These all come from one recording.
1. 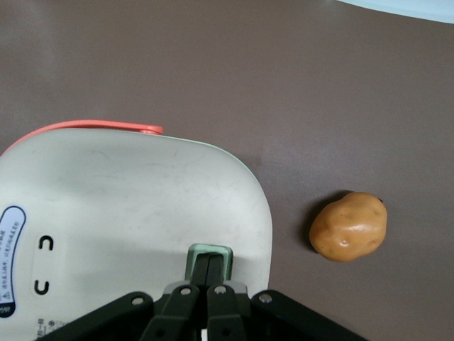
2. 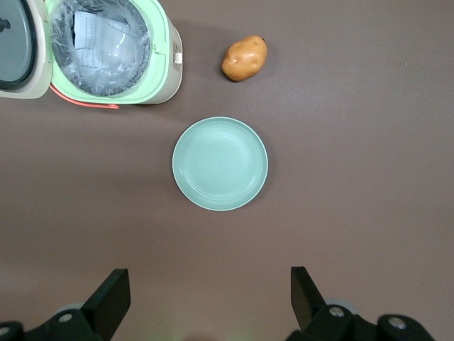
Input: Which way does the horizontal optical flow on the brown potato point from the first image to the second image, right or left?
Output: Left.
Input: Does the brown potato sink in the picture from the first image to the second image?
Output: No.
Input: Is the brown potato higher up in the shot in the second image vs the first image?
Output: Yes.
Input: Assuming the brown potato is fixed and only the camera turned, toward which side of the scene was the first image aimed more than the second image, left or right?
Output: Left.
